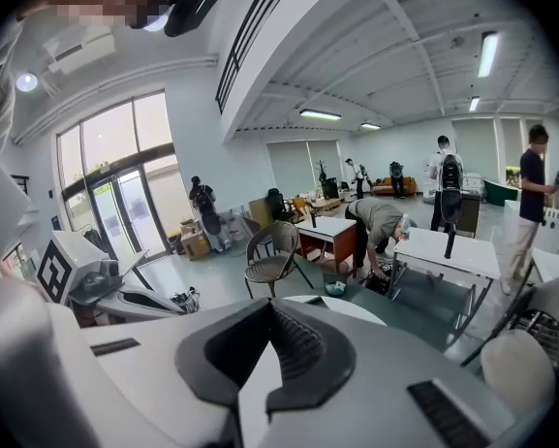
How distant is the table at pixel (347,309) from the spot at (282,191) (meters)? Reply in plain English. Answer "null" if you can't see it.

Roughly 4.35m.

